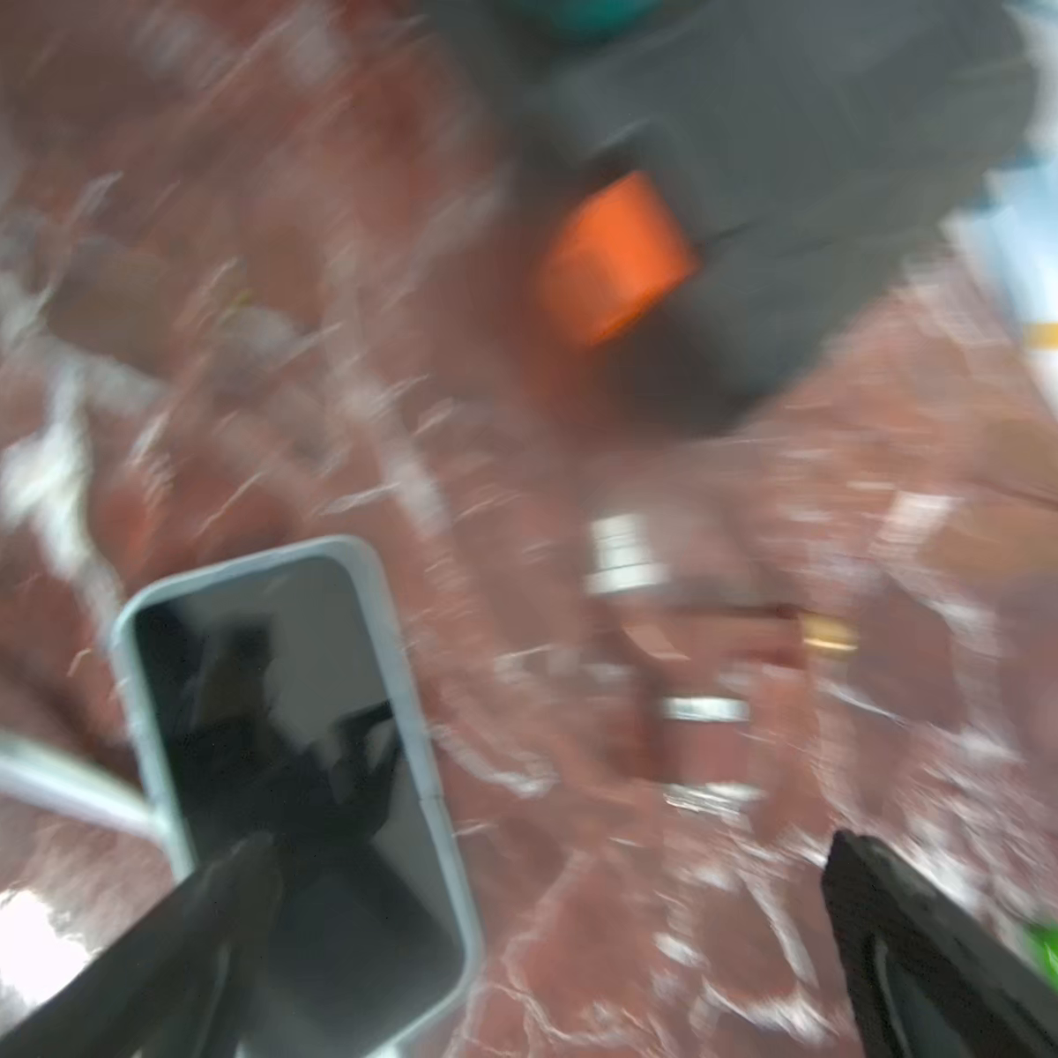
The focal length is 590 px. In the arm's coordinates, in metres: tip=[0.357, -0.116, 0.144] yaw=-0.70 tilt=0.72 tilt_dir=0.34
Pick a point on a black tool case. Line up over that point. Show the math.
Black tool case: at (811, 122)
Where the gripper would land: (400, 722)
Error right in the picture ≈ 0.135 m
Error up in the picture ≈ 0.212 m
Picture right, in the arm's axes = (cos(yaw), sin(yaw)) = (cos(-0.70), sin(-0.70)) = (0.765, -0.644)
Picture up, in the arm's axes = (-sin(yaw), cos(yaw)) = (0.644, 0.765)
Move = error right × picture right + error up × picture up = 0.135 × (0.765, -0.644) + 0.212 × (0.644, 0.765) = (0.240, 0.075) m
Target = tip + move = (0.357, -0.116) + (0.240, 0.075) = (0.597, -0.041) m
Distance to move = √(0.240² + 0.075²) = 0.251 m
Lined up already (within 0.02 m)? 0.251 ≥ 0.02, so no
